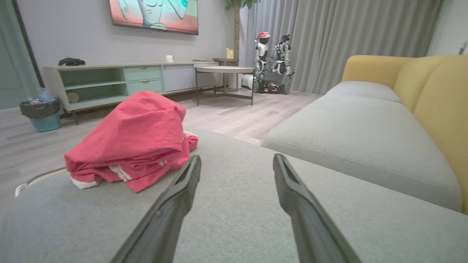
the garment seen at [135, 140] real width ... 0.15 metres
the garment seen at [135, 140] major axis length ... 0.25 metres
